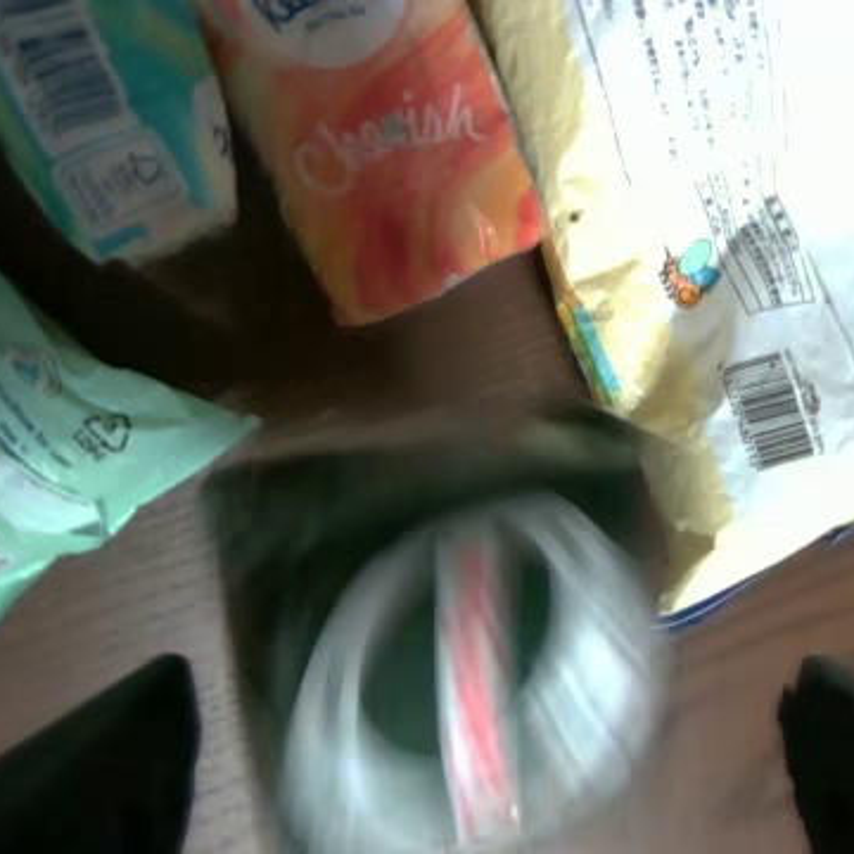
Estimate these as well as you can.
the orange packet at [354, 74] left/right of gripper ... left
the orange packet at [354, 74] distance from viewpoint ... 15 cm
the teal packet at [86, 69] horizontal offset from tool tip ... 6 cm to the left
fingertips to the teal packet at [86, 69] along approach axis ... 6 cm
wrist frame vert delta from the tool axis to the orange packet at [354, 74] ... 7 cm up
